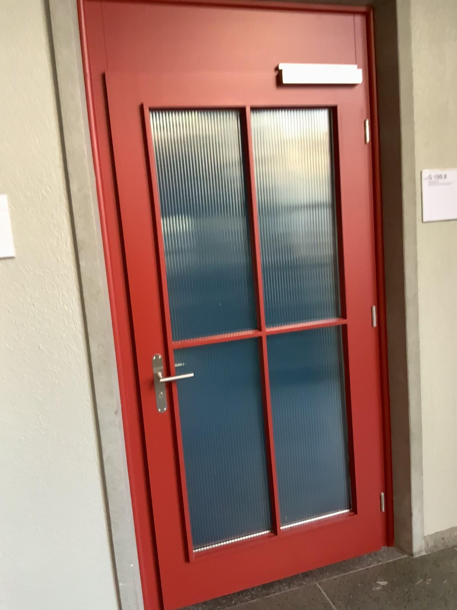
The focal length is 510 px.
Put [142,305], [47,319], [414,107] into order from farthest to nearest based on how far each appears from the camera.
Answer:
[414,107] > [142,305] > [47,319]

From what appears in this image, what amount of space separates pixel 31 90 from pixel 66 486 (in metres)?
1.37

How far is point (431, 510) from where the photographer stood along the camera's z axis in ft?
7.81

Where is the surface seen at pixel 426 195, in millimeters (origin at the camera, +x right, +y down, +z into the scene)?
(835, -458, 2174)

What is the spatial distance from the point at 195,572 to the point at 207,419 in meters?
0.64

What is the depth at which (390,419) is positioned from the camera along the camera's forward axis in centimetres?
231

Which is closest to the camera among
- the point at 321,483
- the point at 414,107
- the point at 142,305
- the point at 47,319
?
the point at 47,319

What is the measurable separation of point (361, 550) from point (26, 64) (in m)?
2.40

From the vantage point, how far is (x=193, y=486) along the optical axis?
82.4 inches

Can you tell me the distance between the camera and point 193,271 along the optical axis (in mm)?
1985

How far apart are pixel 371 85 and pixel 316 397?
1327 millimetres

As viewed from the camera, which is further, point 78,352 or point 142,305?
point 142,305

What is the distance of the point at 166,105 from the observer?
1.85 meters

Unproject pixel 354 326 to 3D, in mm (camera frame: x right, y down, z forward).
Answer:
(542, 101, 2215)

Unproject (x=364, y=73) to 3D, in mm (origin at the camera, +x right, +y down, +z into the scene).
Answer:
(557, -947, 2115)

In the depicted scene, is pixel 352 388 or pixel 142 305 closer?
pixel 142 305

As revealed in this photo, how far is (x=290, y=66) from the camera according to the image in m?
2.01

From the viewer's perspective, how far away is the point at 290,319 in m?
2.18

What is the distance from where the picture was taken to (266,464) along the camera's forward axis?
2.15 metres

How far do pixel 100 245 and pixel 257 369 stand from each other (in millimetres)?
805

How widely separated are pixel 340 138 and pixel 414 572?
6.17 ft

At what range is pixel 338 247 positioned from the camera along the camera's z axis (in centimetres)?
212

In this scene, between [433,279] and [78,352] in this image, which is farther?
[433,279]
